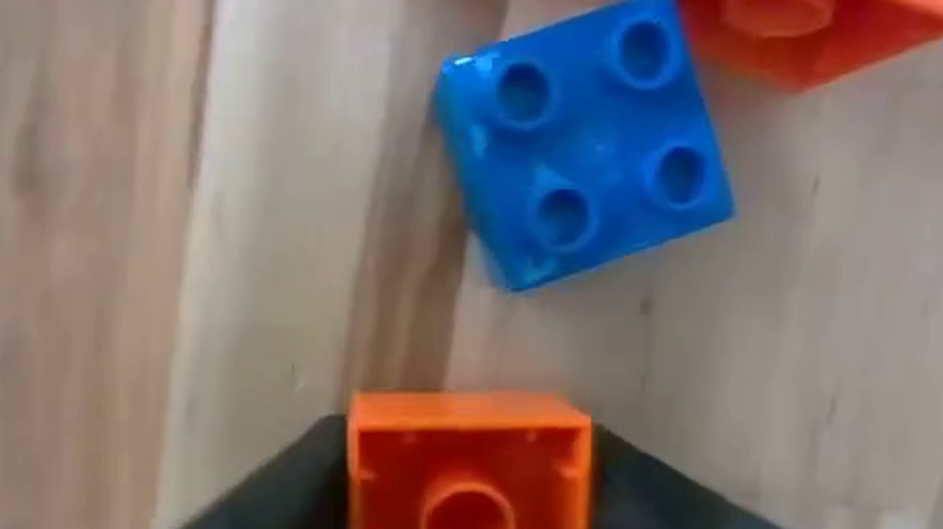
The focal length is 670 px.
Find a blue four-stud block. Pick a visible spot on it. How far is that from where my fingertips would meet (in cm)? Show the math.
Where the fingertips would meet: pixel (459, 452), depth ≈ 11.0 cm
Blue four-stud block: pixel (573, 120), depth ≈ 8.2 cm
Forward = object depth − fingertip depth = 8.2 − 11.0 = -2.8 cm
Right of the fingertips ≈ 1.2 cm
Down from the fingertips ≈ -4.6 cm
Total distance = √(forward² + right² + down²) = √((-2.8)² + 1.2² + (-4.6)²) = 5.5 cm
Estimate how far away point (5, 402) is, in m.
0.103
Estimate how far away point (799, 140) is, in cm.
10.3
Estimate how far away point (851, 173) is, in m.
0.104
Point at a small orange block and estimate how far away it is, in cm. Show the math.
Pixel: (468, 462)
Edges: (351, 520), (587, 520)
Apparent span = 587 − 351 = 236 px
True span ≈ 3.1 cm
Depth = focal length × true span ÷ apparent span = 670 × 3.1 ÷ 236 = 8.8 cm
